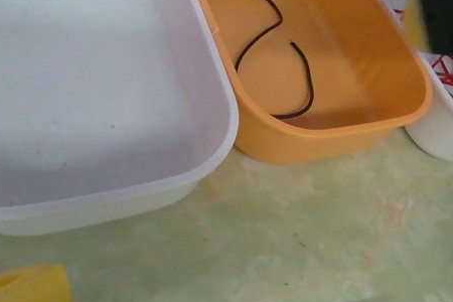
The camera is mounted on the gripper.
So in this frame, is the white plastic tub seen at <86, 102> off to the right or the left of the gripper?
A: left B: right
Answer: A
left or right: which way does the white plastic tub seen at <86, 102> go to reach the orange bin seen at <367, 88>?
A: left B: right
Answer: B
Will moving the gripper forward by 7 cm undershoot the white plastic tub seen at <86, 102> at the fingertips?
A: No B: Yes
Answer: B
